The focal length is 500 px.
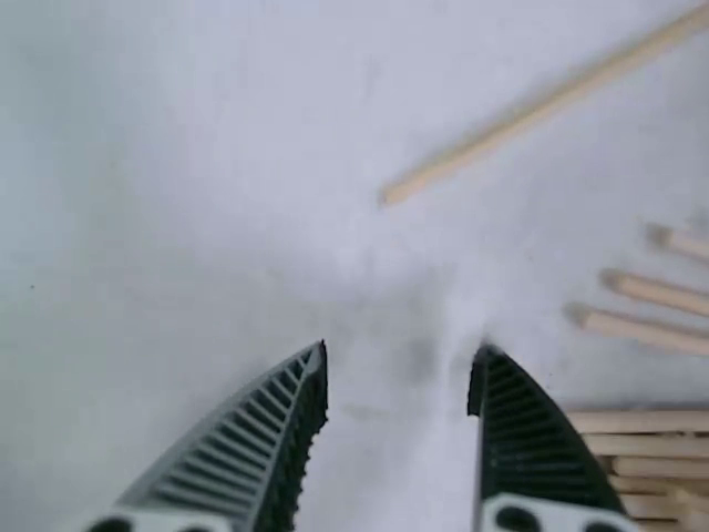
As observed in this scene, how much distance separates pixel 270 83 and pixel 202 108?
0.022 m

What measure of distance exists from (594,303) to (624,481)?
0.158 ft

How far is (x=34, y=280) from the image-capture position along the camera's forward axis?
0.498 feet

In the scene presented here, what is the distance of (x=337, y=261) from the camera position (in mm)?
147

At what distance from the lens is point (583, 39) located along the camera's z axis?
14.6cm

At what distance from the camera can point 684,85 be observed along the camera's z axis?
0.144 meters

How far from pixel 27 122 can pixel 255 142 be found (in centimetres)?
7.2

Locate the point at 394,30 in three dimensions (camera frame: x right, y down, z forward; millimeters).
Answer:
(12, -70, 149)

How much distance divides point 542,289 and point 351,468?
74 millimetres

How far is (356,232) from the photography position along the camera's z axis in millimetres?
147

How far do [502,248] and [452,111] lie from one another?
0.043m

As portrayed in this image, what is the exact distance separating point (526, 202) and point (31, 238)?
0.148 m

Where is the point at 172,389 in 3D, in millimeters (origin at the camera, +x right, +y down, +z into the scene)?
(-54, 36, 148)

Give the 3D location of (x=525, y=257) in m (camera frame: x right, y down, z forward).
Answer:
(0.049, -0.003, 0.144)

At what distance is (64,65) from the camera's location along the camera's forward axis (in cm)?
15.4

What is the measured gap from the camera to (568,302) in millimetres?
142

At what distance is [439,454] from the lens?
0.466ft

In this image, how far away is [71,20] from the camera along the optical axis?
15.5 centimetres
